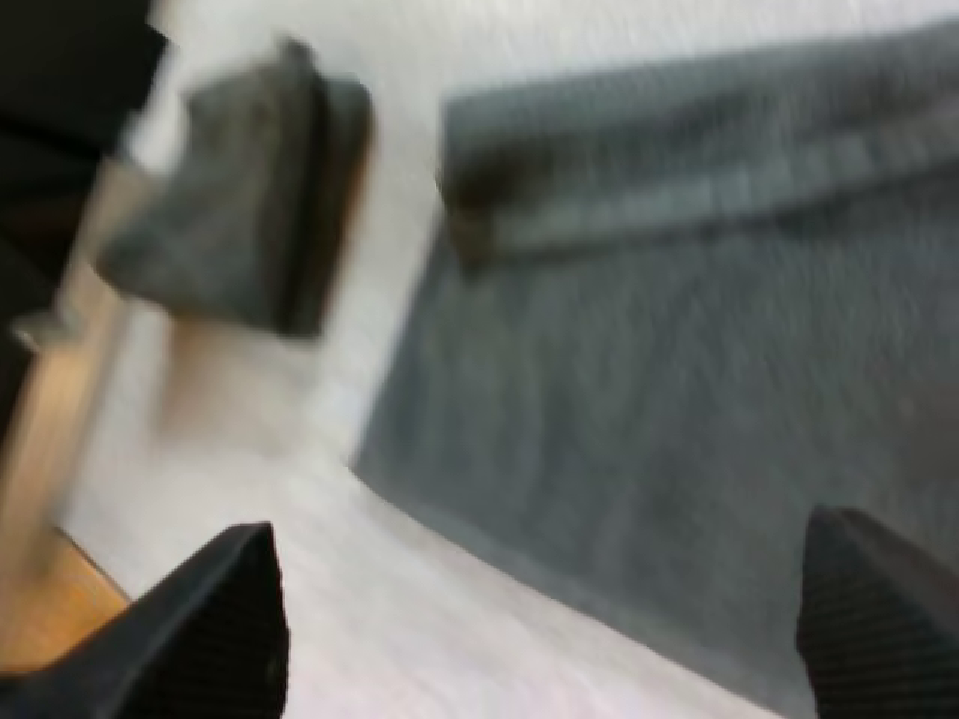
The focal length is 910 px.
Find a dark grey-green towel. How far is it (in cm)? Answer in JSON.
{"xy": [681, 337], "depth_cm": 33.5}
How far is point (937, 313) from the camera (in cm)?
27.8
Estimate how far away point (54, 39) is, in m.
0.982
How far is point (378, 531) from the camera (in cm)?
41.8
